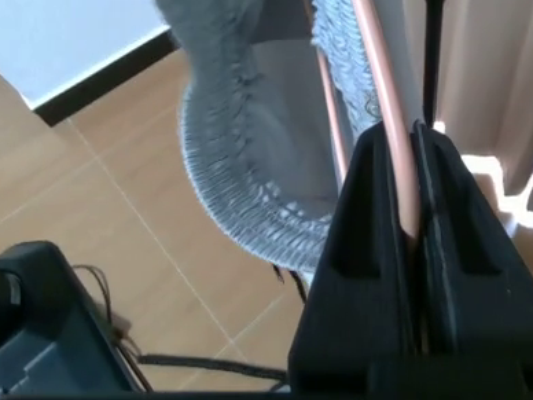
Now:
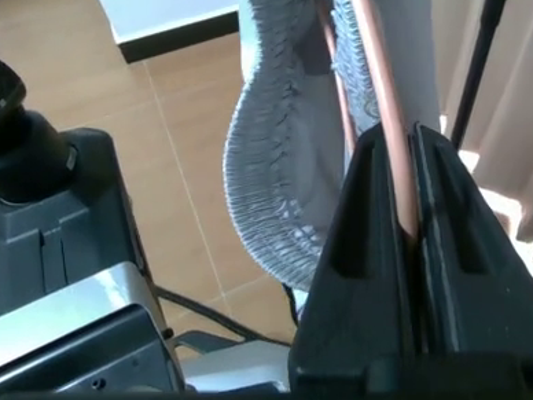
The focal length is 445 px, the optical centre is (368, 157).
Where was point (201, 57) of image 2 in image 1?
[127, 98]
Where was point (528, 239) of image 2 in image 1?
[515, 192]
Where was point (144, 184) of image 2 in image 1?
[111, 252]
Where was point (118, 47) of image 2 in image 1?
[35, 113]
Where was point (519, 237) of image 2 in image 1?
[506, 192]
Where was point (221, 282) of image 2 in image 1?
[226, 328]
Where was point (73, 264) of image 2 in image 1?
out of view
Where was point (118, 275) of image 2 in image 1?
out of view
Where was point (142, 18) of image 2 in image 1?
[49, 75]
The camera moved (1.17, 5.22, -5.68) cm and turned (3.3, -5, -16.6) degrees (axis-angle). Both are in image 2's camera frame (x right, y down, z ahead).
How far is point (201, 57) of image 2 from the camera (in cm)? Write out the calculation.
Match in image 1: (127, 98)
Lens distortion: small
Without the rotation = (127, 98) rotated by (-3.3, 5, 16.6) degrees = (198, 68)
Disparity in y = 68 - 57 = 11 px
Pixels from centre = 68 - 157 = -89 px
Depth = (focal length * move down - pixels from centre * move ahead) / disparity = (445 * 5.22 - (-89) * (-5.68)) / 11 = (2322.9 - 505.52) / 11 = 1817.38 / 11 = 165.2 cm
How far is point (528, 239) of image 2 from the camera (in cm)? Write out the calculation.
Match in image 1: (515, 192)
Lens distortion: small
Without the rotation = (515, 192) rotated by (-3.3, 5, 16.6) degrees = (540, 267)
Disparity in y = 267 - 239 = 28 px
Pixels from centre = 267 - 157 = 110 px
Depth = (focal length * move down - pixels from centre * move ahead) / disparity = (445 * 5.22 - 110 * (-5.68)) / 28 = (2322.9 - (-624.8)) / 28 = 2947.7 / 28 = 105.3 cm
